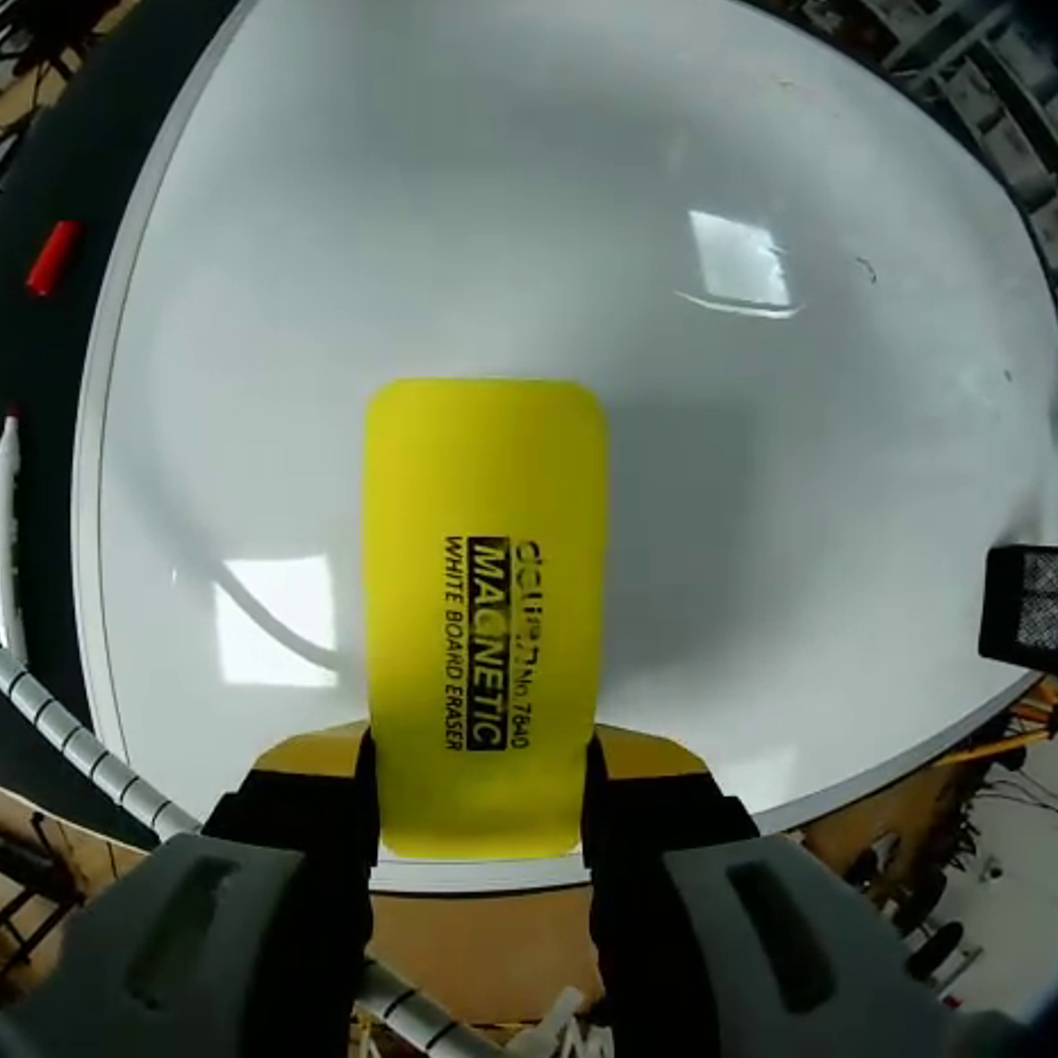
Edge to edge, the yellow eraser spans 43 mm.
